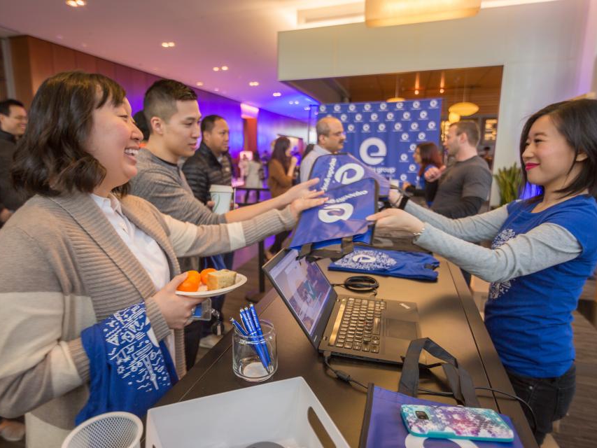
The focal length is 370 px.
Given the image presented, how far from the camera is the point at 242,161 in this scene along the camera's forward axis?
419 inches

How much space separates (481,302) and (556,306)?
2260 mm

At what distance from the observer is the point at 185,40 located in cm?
565

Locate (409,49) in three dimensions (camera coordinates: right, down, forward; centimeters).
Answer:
(144, -226, 481)

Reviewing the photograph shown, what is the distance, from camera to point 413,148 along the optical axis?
176 inches

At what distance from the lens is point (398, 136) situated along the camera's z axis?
451cm

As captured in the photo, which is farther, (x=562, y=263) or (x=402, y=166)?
(x=402, y=166)

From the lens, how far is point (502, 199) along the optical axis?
4.59 meters

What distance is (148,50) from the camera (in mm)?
6222

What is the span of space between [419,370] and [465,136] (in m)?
2.60

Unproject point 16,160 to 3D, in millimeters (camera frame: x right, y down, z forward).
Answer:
(-698, -157, 881)

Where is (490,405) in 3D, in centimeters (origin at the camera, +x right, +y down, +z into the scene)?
(39, 37, 77)

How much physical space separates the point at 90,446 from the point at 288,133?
16610 mm

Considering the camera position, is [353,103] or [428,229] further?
[353,103]

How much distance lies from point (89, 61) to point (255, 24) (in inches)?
136

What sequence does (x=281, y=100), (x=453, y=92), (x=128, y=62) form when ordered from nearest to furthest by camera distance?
(x=128, y=62)
(x=453, y=92)
(x=281, y=100)

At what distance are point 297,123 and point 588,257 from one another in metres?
16.8

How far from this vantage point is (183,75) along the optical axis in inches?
317

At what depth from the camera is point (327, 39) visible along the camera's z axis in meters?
5.06

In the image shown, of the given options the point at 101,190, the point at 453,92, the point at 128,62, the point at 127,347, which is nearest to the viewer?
the point at 127,347

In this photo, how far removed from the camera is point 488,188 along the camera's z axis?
112 inches

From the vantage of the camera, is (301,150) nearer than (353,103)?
No

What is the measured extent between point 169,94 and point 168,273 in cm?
92
